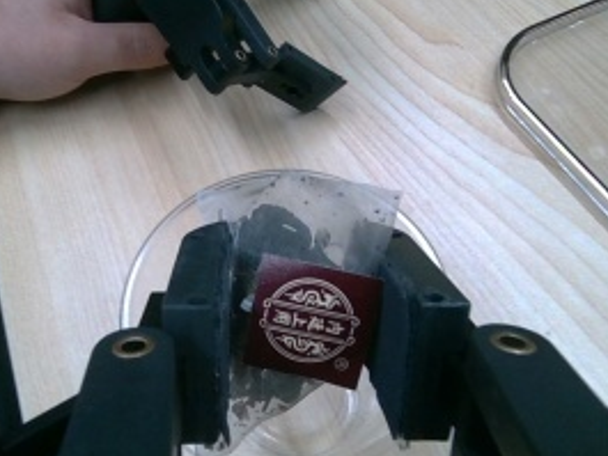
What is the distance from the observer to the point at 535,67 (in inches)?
10.35

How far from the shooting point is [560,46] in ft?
0.883

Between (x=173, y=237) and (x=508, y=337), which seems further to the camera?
(x=173, y=237)

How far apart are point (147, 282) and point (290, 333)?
137 millimetres

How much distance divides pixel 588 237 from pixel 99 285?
20.6 centimetres

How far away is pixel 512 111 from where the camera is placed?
25.0 cm

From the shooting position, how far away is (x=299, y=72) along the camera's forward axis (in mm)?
222

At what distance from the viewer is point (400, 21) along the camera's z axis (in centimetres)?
28.4

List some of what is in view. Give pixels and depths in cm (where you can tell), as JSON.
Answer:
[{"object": "clear plastic cup", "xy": [159, 255]}, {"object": "dark red label", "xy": [310, 321], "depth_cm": 8.8}]

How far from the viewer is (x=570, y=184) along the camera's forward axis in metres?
0.230

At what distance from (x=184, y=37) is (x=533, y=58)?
17.8cm

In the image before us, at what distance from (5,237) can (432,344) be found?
0.216 meters

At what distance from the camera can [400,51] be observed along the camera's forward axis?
273mm

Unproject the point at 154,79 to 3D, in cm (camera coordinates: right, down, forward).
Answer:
(-8.3, -8.3, 26.8)

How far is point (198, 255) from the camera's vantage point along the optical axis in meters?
0.086

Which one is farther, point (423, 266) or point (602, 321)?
point (602, 321)

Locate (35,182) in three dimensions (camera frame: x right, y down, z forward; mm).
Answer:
(-135, -23, 236)

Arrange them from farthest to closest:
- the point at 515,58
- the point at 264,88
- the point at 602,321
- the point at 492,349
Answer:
the point at 515,58
the point at 264,88
the point at 602,321
the point at 492,349
